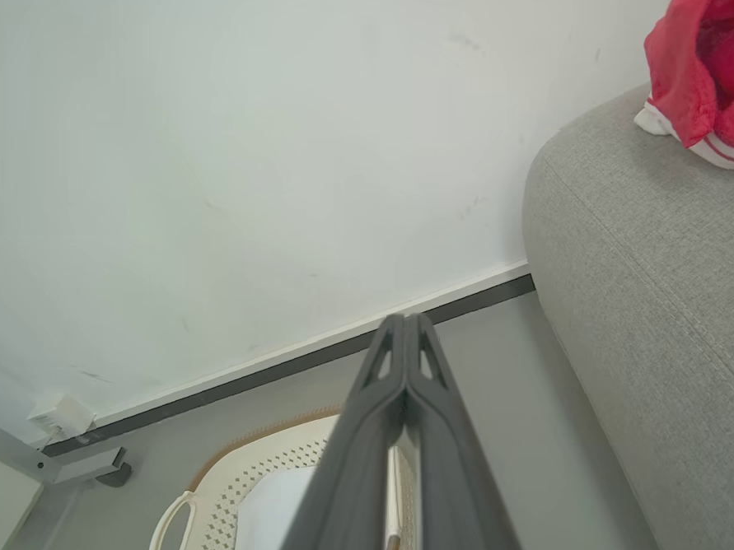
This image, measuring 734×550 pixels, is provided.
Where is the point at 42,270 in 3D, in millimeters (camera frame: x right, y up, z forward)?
(-552, 7, 731)

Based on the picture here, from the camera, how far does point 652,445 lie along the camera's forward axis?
0.230 meters

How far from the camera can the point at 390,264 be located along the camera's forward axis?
2.310 ft

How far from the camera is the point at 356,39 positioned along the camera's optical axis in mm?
516

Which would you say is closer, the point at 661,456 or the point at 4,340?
the point at 661,456

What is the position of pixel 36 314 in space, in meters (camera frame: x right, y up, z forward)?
(-0.611, -0.075, 0.789)

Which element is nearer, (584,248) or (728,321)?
(728,321)

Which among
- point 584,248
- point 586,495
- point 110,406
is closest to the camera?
point 584,248

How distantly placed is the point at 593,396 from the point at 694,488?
0.167m

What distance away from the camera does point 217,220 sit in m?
0.666

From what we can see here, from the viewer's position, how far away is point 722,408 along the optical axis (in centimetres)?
17.6

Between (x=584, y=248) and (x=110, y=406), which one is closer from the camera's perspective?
(x=584, y=248)

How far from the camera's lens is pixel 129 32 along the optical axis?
1.719 ft

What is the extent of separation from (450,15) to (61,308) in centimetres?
81.0

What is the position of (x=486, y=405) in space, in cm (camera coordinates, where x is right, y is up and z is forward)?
(18.1, -19.9, 58.8)

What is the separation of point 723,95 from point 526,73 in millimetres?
340

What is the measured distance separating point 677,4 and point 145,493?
1.024m

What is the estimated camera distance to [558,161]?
39.0 centimetres

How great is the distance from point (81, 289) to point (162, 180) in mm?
288

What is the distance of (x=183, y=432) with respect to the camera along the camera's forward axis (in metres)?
0.887

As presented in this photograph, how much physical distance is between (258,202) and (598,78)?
51.8cm

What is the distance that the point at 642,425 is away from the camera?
23.8 centimetres

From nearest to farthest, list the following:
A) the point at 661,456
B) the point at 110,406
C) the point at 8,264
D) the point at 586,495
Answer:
the point at 661,456, the point at 586,495, the point at 8,264, the point at 110,406
